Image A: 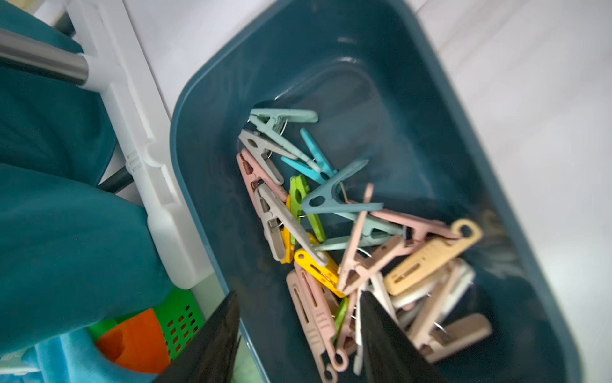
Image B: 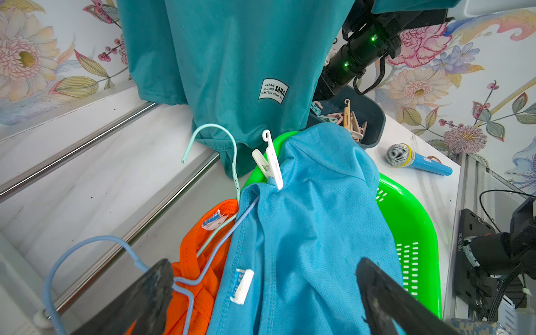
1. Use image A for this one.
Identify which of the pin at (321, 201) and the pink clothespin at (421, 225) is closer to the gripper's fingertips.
pin
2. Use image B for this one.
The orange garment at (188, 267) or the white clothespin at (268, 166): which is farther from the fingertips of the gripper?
white clothespin
